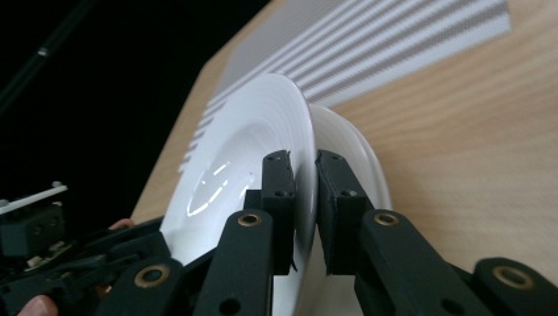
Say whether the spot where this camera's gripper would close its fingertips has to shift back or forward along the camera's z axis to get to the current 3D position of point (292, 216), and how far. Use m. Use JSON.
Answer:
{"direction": "back", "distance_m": 0.033}

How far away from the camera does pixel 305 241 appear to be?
0.280 ft

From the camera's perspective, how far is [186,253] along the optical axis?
0.22m

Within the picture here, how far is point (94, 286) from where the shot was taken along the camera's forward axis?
204 millimetres

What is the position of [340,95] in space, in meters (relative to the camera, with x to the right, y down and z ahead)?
(0.051, -0.052, 0.239)

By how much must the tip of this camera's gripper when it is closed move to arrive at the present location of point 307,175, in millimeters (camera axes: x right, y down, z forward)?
(1, -1, -16)

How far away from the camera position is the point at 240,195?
0.705ft

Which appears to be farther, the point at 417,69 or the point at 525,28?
the point at 417,69

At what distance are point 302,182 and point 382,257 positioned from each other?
44 mm

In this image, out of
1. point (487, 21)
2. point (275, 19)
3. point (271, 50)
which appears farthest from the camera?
point (275, 19)

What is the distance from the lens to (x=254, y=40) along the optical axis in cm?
51.8

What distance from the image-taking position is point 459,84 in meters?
0.16

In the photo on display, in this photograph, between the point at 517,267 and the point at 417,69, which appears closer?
the point at 517,267

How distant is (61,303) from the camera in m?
0.20

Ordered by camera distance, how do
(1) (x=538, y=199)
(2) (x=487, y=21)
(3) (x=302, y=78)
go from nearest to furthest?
(1) (x=538, y=199)
(2) (x=487, y=21)
(3) (x=302, y=78)

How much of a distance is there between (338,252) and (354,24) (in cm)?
25.7

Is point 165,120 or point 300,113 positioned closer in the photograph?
point 300,113

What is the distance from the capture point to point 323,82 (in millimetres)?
269

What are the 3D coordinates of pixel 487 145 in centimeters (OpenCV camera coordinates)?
(9.7, -0.6, 13.2)

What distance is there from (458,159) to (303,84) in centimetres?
18.6

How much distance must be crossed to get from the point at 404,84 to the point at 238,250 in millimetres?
172

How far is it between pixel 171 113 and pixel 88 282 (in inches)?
51.19

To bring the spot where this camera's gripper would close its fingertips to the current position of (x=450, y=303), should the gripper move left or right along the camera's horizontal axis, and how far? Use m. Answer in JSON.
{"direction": "right", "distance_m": 0.020}

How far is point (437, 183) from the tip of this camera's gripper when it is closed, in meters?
0.08

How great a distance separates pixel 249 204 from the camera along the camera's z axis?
0.291ft

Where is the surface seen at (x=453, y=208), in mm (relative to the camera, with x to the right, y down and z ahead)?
(80, 23, 131)
